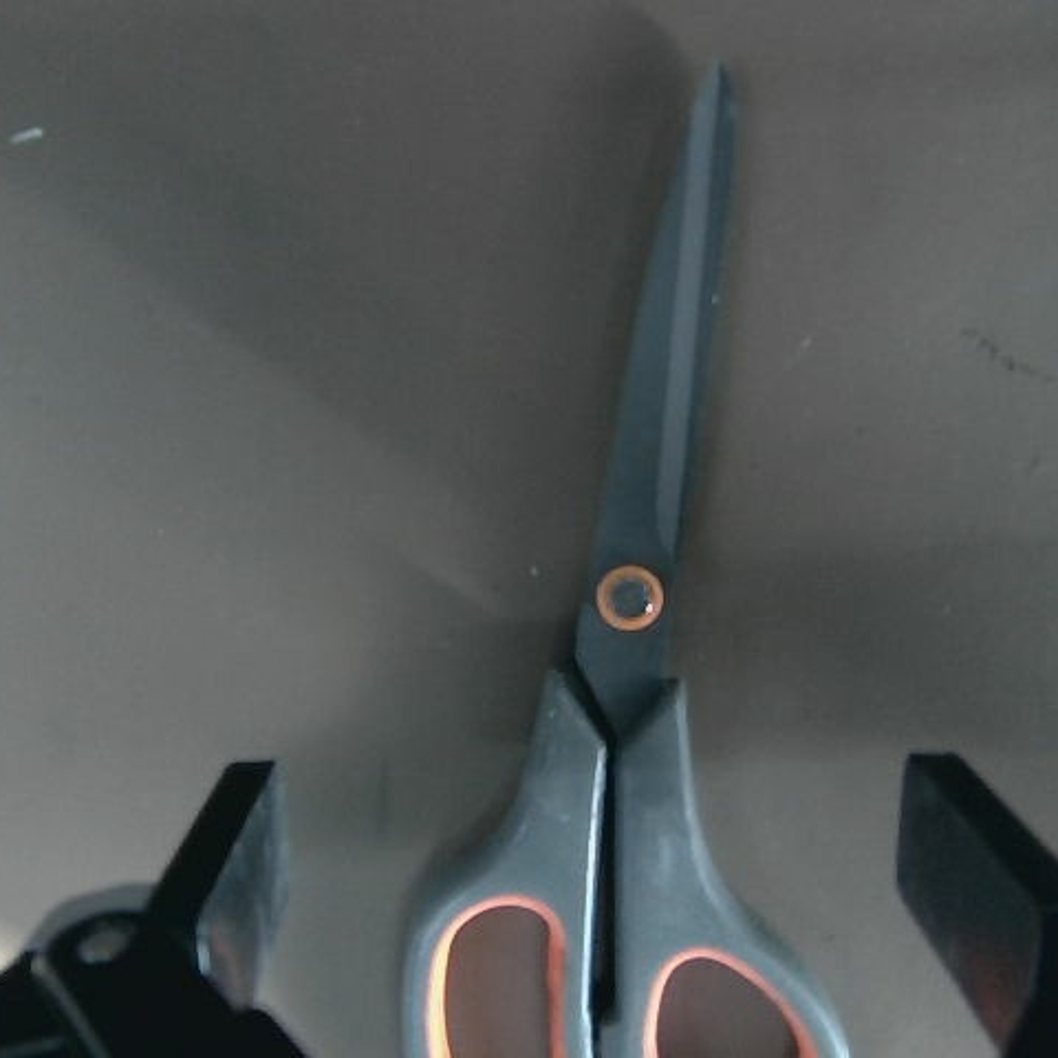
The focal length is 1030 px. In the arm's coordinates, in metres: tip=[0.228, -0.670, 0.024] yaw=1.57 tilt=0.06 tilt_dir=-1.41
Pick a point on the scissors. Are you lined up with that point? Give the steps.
Scissors: at (600, 838)
Going straight down, the gripper lands at: (592, 754)
Error right in the image ≈ 0.001 m
Error up in the image ≈ -0.015 m
Image right, in the arm's axes = (cos(yaw), sin(yaw)) = (cos(1.57), sin(1.57)) = (0.001, 1.000)
Image up, in the arm's axes = (-sin(yaw), cos(yaw)) = (-1.000, 0.001)
Move = error right × image right + error up × image up = 0.001 × (0.001, 1.000) + (-0.015) × (-1.000, 0.001) = (0.015, 0.001) m
Target = tip + move = (0.228, -0.670) + (0.015, 0.001) = (0.243, -0.669) m
Length of the move = √(0.015² + 0.001²) = 0.015 m
Lined up (within 0.02 m)? 0.015 < 0.02, so yes
